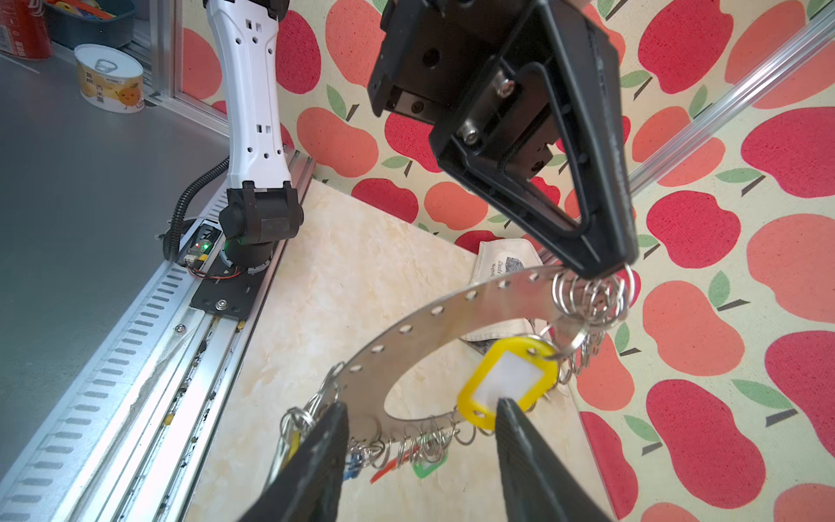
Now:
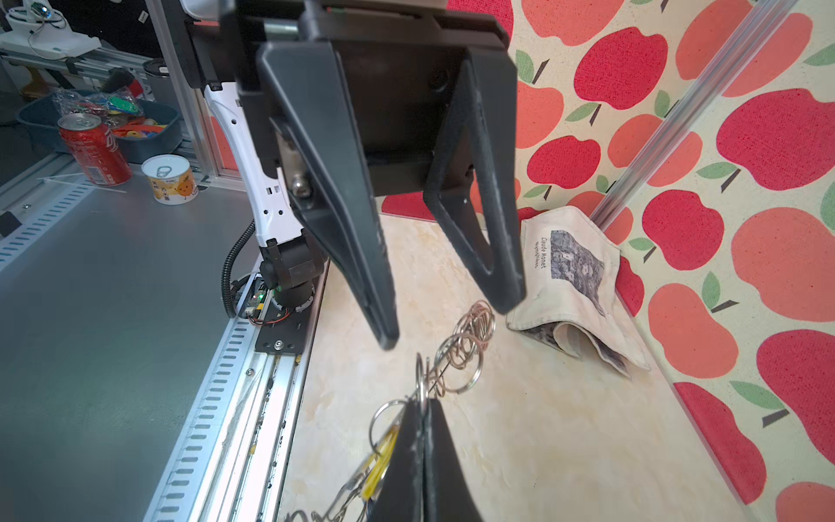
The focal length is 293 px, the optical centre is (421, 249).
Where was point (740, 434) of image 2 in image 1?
[624, 460]
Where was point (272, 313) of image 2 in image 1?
[219, 268]
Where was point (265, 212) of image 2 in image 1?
[249, 149]
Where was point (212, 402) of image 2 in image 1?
[124, 355]
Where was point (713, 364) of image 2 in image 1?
[613, 399]
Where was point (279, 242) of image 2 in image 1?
[258, 187]
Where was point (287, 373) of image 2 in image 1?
[225, 339]
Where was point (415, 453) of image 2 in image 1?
on the gripper
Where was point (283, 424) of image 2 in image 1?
[212, 396]
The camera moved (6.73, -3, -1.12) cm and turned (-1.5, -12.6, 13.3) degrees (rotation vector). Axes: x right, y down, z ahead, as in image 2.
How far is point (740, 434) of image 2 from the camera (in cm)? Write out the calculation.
In image 1: (624, 460)
Lens distortion: small, but non-square pixels can throw off triangulation
Depth by eye: about 51.4 cm
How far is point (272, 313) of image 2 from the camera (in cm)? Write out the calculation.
In image 1: (219, 268)
Lens distortion: small
Corrected for the turn = (219, 268) rotated by (1.5, 12.6, -13.3) degrees = (310, 293)
Disparity in x = 310 - 272 = 38 px
Pixels from centre = 310 - 421 = -111 px
Depth = (focal length * move right - pixels from centre * move ahead) / disparity = (293 * 6.73 - (-111) * (-1.12)) / 38 = (1971.89 - 124.32) / 38 = 1847.57 / 38 = 48.6 cm
